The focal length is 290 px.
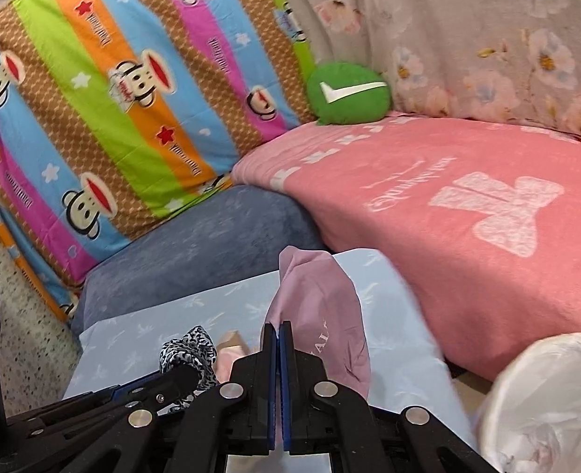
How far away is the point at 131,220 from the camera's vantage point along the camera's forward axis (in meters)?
0.919

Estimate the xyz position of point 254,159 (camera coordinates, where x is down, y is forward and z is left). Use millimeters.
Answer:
(-290, 1061, 133)

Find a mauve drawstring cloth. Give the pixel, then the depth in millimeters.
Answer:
[318,309], 149 millimeters

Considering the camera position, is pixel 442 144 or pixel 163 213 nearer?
pixel 442 144

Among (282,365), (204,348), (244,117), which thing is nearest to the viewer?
(282,365)

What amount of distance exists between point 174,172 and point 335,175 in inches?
22.84

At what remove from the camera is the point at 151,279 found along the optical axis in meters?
0.682

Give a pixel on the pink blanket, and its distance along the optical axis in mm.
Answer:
(486, 210), 409 mm

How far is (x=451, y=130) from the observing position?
30.30 inches

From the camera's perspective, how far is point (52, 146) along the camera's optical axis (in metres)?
0.665

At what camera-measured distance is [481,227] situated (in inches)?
14.84

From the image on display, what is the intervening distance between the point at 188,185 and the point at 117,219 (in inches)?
11.38

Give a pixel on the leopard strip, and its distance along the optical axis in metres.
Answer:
(187, 351), 0.178 metres

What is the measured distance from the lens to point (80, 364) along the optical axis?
471mm

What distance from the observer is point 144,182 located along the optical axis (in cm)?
90.2

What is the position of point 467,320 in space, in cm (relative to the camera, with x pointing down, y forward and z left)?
(12.7, 38.8, -28.4)

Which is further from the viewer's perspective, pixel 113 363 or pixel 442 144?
pixel 442 144

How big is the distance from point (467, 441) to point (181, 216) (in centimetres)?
105.3

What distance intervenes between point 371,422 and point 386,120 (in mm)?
1177

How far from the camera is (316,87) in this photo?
1.136 meters
